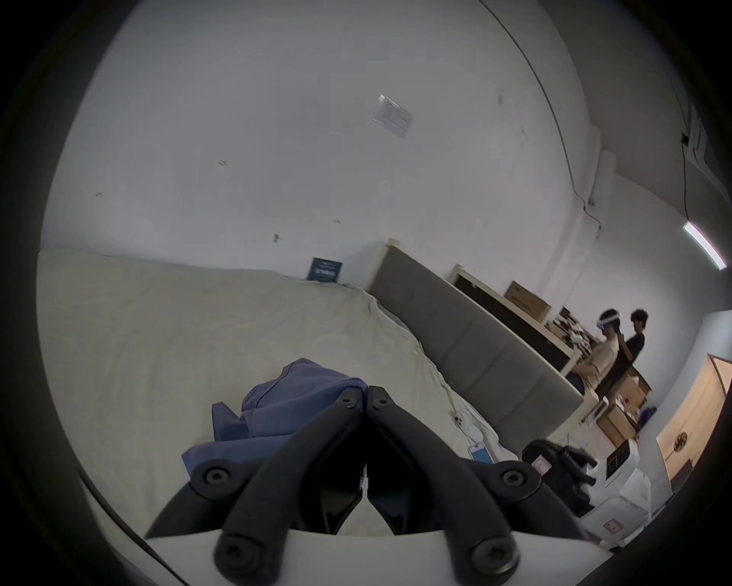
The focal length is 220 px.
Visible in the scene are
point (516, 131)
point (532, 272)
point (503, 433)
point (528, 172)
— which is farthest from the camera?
point (532, 272)

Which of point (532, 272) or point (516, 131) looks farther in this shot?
point (532, 272)

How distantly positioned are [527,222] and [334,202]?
2.373 m

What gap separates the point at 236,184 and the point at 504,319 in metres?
1.846

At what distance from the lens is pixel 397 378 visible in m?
0.675

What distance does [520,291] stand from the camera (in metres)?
2.643

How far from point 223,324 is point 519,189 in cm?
253.0

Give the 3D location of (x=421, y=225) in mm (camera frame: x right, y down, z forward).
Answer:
(355, -445, 1331)

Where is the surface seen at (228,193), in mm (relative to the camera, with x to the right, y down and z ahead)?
(-592, -430, 737)

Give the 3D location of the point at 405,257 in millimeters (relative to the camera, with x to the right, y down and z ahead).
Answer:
(193, -184, 1066)

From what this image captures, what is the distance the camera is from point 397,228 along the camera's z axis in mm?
1260

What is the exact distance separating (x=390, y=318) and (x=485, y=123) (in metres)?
1.547

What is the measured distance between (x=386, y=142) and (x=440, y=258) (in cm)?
96.3

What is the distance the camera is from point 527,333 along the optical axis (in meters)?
1.236

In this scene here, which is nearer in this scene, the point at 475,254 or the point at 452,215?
the point at 452,215

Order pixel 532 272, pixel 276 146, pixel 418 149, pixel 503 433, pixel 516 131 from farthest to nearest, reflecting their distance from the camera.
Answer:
pixel 532 272, pixel 516 131, pixel 418 149, pixel 276 146, pixel 503 433

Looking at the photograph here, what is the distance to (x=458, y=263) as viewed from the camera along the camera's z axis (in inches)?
68.29

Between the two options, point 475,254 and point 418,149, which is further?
point 475,254

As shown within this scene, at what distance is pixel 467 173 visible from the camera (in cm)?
126.5

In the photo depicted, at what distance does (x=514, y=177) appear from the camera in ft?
4.995

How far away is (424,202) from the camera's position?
1243mm

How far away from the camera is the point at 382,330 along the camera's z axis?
0.905 meters

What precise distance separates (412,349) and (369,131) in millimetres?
1034
